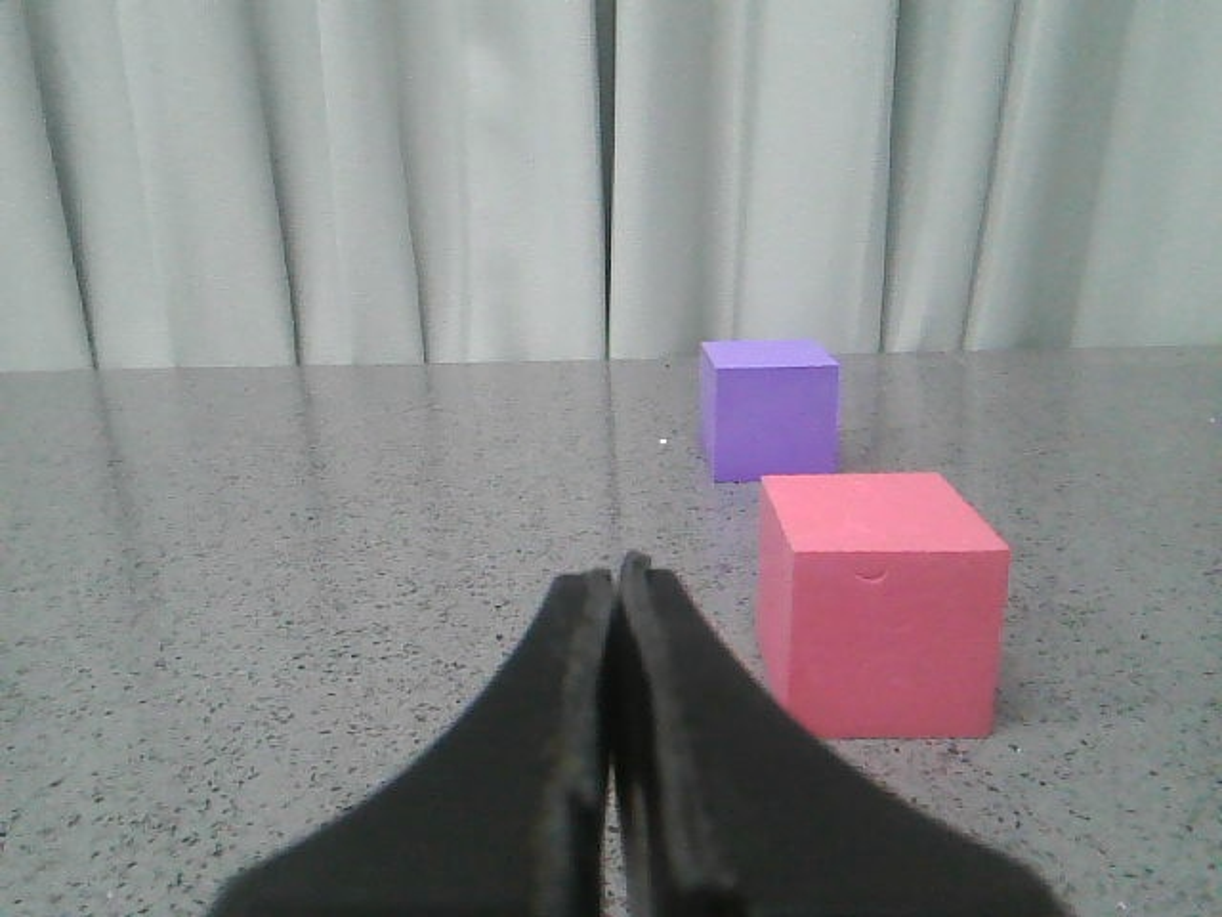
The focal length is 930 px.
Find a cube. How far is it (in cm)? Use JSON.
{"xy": [884, 574], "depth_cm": 25.9}
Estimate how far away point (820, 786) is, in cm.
7.0
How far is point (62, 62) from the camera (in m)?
0.667
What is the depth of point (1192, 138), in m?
0.698
